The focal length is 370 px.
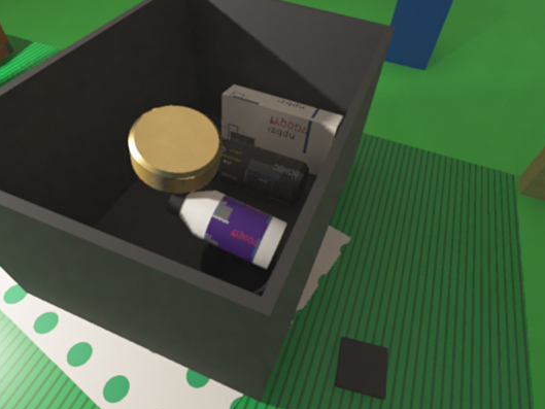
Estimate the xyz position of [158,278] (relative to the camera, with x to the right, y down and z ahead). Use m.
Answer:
(-0.072, 0.047, 0.235)

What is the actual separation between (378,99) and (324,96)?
136.0cm

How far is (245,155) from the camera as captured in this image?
51.0 centimetres

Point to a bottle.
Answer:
(229, 224)

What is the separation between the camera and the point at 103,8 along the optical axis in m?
2.23

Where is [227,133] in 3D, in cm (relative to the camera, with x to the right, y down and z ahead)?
(-7.2, -11.4, 59.0)

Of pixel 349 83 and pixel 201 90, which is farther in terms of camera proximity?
pixel 201 90

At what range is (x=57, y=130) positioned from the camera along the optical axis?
1.284 ft

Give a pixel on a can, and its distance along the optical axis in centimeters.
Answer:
[175,148], 33.9 centimeters

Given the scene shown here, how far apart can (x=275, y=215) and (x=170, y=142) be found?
0.734 ft

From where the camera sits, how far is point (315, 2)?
2460 mm

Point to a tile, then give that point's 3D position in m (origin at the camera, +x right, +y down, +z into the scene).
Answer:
(362, 368), at (0.097, 0.177, 0.400)

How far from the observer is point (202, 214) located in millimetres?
344

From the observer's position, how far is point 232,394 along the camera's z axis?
38.4 cm

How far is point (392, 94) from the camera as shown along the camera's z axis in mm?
1819

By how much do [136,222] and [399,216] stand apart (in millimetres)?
375

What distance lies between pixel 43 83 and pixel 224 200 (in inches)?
8.17

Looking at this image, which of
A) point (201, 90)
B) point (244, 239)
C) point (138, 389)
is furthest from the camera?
point (201, 90)

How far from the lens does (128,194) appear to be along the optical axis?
540 millimetres

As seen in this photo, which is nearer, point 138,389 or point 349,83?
point 138,389
